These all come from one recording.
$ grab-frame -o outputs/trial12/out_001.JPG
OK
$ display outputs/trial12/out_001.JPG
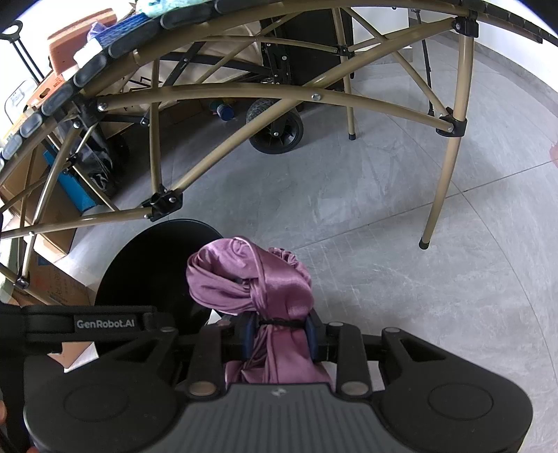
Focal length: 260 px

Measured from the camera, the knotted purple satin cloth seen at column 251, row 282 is 13.3 centimeters away.
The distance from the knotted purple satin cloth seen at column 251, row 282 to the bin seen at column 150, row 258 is 28.4 centimeters.
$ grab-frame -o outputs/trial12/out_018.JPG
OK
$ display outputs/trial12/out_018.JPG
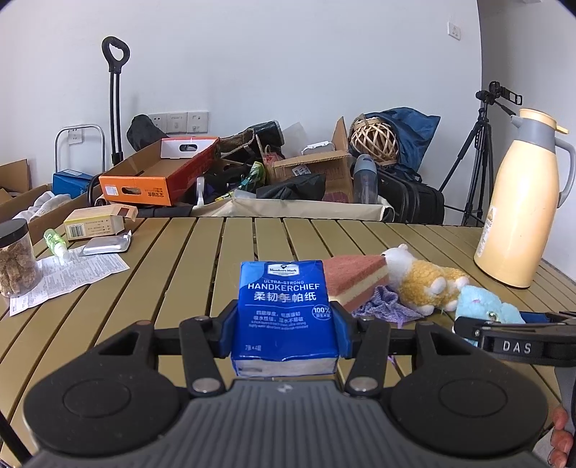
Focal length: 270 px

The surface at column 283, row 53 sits 89.9 centimeters from the camera.
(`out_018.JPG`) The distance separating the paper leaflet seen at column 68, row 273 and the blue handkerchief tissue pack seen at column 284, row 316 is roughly 37.8 centimeters.
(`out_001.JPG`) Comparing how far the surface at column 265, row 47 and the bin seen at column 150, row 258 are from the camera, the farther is the surface at column 265, row 47.
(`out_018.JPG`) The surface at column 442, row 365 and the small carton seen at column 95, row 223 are 54.2 centimeters apart.
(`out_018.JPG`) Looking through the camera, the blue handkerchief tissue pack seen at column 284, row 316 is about 12.7 centimeters away.
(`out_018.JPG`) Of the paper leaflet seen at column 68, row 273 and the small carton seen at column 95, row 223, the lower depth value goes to the paper leaflet.
